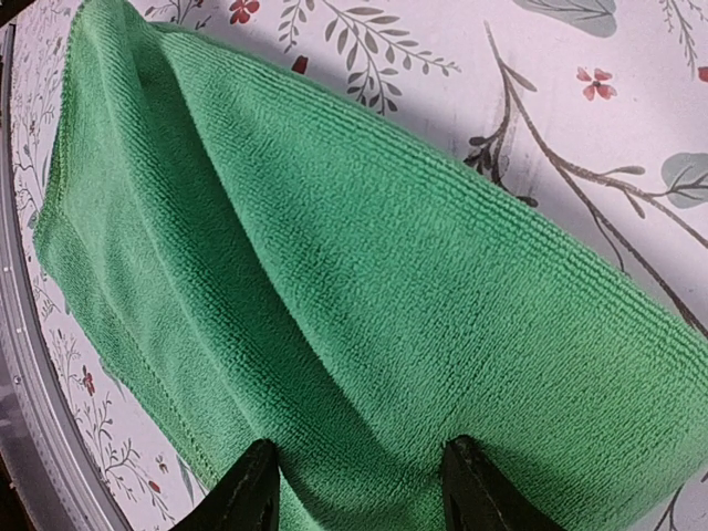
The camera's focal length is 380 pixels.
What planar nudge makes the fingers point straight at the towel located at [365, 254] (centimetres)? Translate 0.1 cm to the right and 4.9 cm up.
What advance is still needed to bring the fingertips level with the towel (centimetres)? The towel is 2.3 cm ahead.
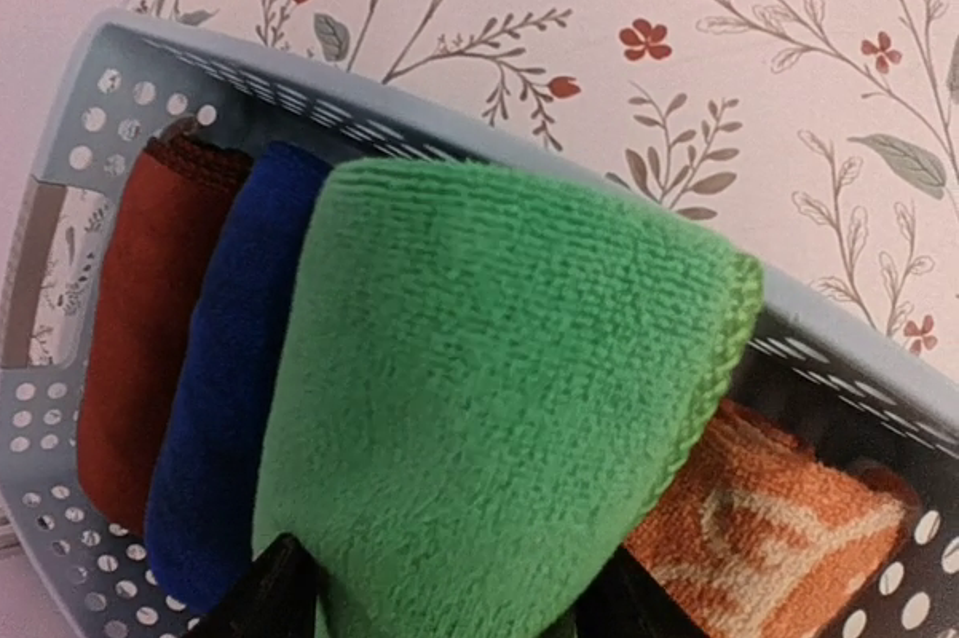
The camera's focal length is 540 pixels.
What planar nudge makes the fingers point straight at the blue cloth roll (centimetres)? Translate 5.5 cm to the left and 0.9 cm up.
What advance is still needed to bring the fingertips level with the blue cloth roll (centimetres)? The blue cloth roll is 4.1 cm ahead.
